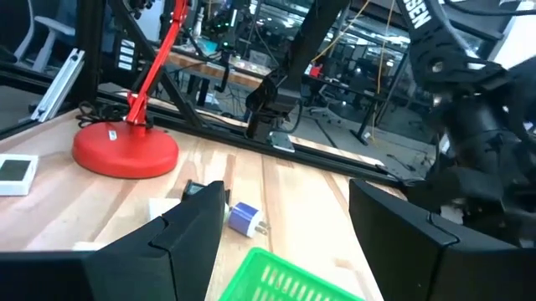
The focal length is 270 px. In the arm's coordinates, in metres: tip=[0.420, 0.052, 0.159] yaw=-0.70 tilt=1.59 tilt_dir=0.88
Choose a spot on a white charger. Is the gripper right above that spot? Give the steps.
White charger: pixel (18, 164)
Going straight down, the gripper lands: below the picture
Gap right in the picture ≈ -0.269 m
Gap up in the picture ≈ 0.188 m
Picture right, in the arm's axes = (cos(yaw), sin(yaw)) = (cos(-0.70), sin(-0.70)) = (0.765, -0.644)
Picture up, in the arm's axes = (-sin(yaw), cos(yaw)) = (0.644, 0.765)
Move = gap right * picture right + gap up * picture up = -0.269 * (0.765, -0.644) + 0.188 * (0.644, 0.765) = (-0.085, 0.317) m
Target = tip + move = (0.420, 0.052) + (-0.085, 0.317) = (0.335, 0.369) m
Length of the move = sqrt((-0.085)^2 + 0.317^2) = 0.328 m
Lined up (within 0.02 m)? 0.328 >= 0.02, so no
